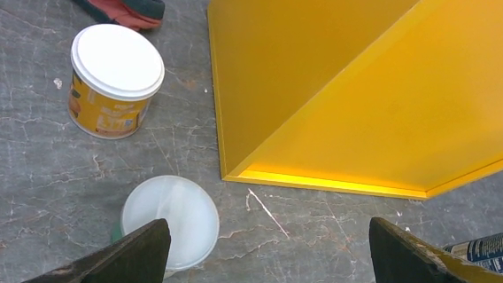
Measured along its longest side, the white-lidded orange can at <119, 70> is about 0.093 meters.
